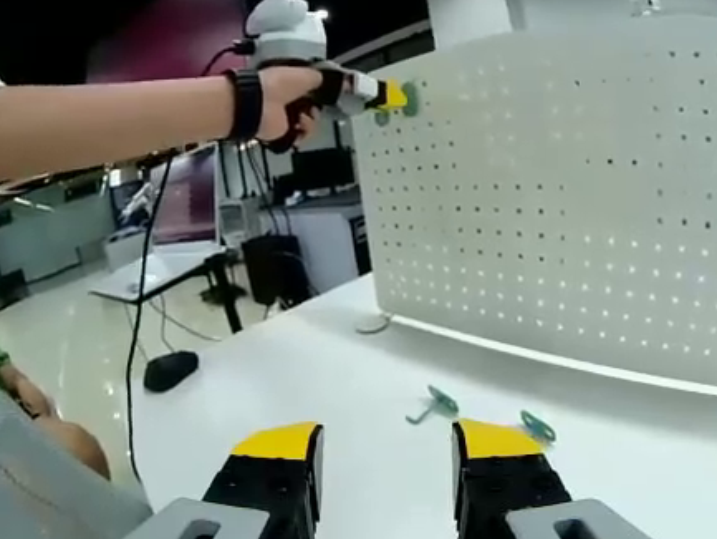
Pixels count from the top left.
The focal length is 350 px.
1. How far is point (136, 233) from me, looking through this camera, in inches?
135.9 inches.
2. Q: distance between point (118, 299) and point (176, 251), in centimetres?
26.4 centimetres.
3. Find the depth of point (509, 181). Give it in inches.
13.4 inches.
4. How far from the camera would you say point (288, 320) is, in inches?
24.1 inches.
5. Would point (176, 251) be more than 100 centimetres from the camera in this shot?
No.
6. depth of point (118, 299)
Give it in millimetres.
576 millimetres.
